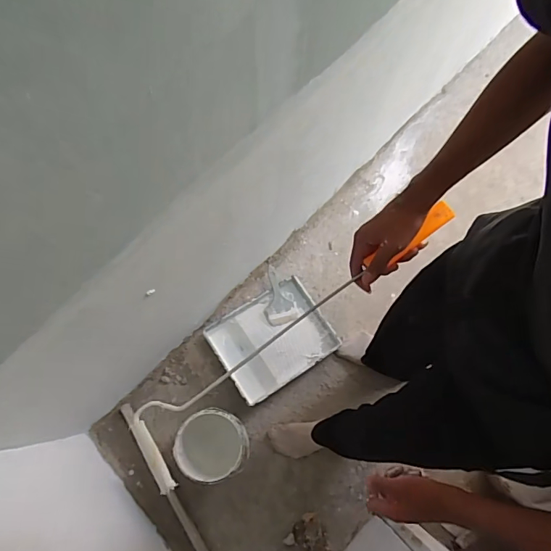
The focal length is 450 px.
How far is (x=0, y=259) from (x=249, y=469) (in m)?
1.103

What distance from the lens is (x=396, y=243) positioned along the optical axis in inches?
23.12

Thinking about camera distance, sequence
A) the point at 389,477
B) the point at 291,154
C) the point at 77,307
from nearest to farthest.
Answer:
the point at 389,477 → the point at 77,307 → the point at 291,154

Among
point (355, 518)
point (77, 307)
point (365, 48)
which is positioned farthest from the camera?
point (355, 518)

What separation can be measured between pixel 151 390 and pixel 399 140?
4.246 feet

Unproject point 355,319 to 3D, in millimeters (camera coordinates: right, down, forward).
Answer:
(268, 147, 1508)

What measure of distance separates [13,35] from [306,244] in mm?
1321

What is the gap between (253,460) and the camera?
1392 mm

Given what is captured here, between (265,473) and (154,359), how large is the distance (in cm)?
49.5

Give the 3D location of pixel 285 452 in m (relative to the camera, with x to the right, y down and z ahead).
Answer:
(0.030, 0.548, 1.395)

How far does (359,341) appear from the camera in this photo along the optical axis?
1.496 meters

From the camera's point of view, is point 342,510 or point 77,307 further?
point 342,510

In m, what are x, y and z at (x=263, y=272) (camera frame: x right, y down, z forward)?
(-0.041, -0.011, 1.554)

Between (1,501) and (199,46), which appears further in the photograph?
(1,501)

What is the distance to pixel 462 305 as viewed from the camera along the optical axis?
602mm

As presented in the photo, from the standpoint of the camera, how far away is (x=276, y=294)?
1495 millimetres

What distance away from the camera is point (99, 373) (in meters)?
1.174

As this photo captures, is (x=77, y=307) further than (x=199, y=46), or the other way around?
(x=77, y=307)

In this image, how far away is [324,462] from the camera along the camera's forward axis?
1403mm

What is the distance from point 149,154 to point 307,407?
1071 mm

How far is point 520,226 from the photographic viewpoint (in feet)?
1.833

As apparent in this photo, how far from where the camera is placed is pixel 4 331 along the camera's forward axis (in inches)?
25.09

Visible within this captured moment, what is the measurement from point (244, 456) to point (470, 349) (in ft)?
2.904
